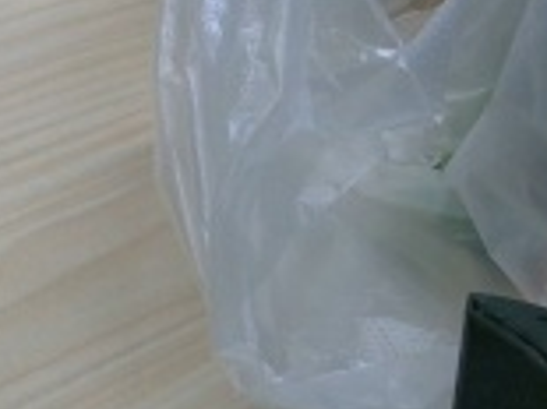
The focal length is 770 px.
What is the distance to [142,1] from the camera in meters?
0.30

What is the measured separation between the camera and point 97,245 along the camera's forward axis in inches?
8.18

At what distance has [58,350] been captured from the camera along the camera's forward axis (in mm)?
180

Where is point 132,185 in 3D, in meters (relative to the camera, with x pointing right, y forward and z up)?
(-0.043, 0.229, 0.006)

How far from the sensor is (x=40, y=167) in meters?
0.22

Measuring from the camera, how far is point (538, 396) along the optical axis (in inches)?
3.29

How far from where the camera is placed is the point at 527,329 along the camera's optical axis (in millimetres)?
91

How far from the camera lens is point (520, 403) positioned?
3.41 inches

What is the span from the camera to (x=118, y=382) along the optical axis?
0.18m

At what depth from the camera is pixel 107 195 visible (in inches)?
8.78

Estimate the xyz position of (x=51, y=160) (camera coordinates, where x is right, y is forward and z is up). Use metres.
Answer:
(-0.068, 0.228, 0.013)
